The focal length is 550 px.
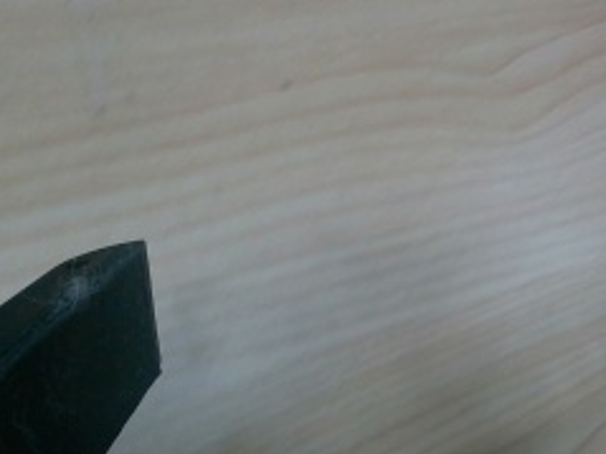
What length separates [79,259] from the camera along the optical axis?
0.281ft

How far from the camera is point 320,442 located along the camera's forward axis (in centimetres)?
12.6

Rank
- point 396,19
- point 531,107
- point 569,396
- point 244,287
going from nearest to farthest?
point 569,396 → point 244,287 → point 531,107 → point 396,19

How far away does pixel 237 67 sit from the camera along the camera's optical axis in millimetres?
188

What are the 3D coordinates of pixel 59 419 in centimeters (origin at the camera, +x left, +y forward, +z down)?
(2.9, 7.0, 2.3)

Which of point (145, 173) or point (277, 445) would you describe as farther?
point (145, 173)

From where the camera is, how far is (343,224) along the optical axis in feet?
0.510

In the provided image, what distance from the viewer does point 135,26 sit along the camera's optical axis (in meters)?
0.199

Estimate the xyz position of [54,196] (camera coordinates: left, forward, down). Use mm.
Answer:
(69, 164, -8)

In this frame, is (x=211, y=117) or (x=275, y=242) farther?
(x=211, y=117)

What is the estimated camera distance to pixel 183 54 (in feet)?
0.626

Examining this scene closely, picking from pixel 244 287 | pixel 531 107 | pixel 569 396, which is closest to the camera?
pixel 569 396

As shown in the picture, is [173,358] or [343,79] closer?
[173,358]

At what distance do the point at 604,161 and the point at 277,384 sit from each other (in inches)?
4.71

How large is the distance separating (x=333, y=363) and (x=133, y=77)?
11.4 centimetres

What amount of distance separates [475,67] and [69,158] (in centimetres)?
13.2

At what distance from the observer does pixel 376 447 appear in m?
0.124

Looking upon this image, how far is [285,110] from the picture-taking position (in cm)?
17.7

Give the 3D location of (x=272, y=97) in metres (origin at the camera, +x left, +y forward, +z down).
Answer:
(0.009, 0.180, -0.041)

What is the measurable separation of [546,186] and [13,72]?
170 mm

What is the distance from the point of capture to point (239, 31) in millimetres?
196

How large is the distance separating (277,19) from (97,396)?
15.7 cm

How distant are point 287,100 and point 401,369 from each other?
0.093 metres
